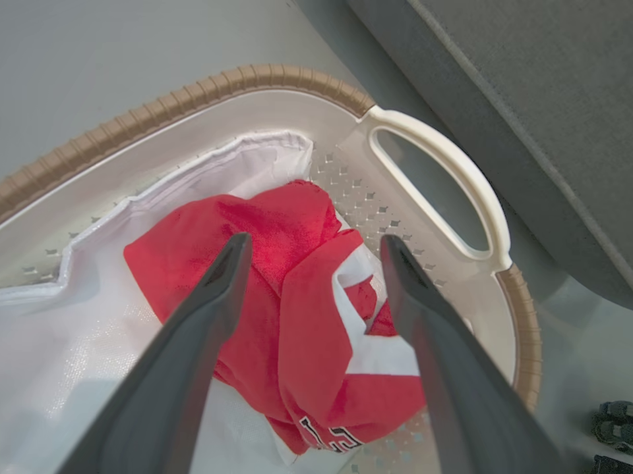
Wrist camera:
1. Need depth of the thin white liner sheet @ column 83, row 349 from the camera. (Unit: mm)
That's 202 mm.
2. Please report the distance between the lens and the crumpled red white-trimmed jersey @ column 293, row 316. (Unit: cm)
Looks like 15.9 cm.
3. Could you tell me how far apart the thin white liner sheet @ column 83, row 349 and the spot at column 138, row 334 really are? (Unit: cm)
Roughly 3.5 cm.
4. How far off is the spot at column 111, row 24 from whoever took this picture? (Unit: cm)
It's about 32.5 cm away.
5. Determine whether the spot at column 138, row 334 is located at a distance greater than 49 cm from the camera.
no
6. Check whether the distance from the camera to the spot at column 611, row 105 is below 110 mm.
no
